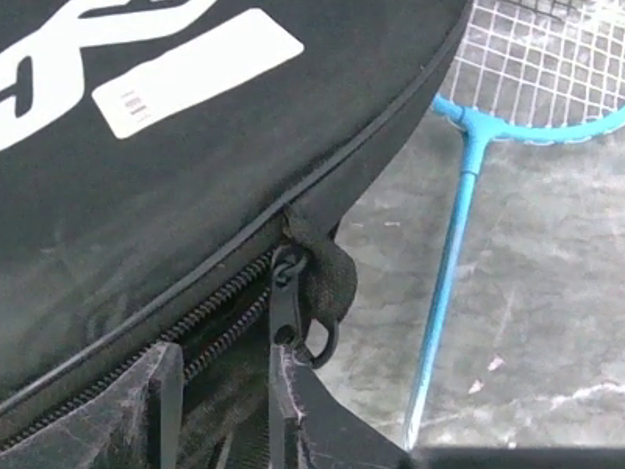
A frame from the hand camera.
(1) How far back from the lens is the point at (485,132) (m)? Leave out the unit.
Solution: 0.326
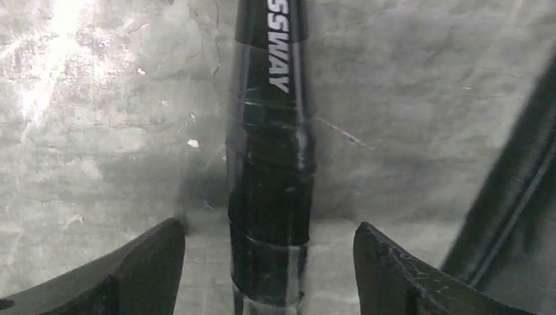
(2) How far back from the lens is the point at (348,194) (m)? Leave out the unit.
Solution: 0.146
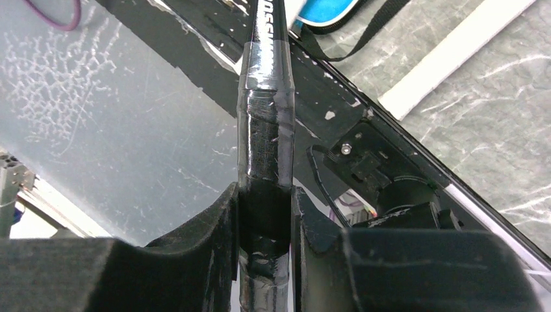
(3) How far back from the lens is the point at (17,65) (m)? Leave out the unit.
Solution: 0.424
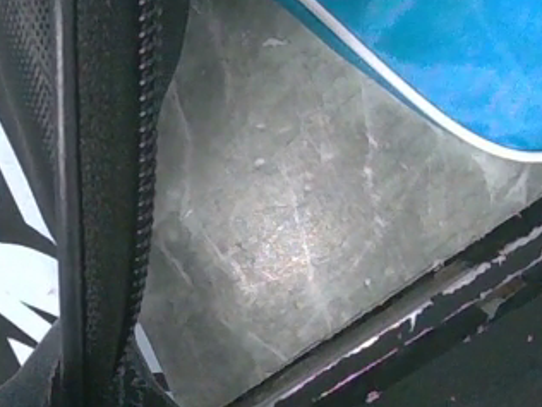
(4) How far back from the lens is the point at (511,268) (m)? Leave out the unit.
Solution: 0.254
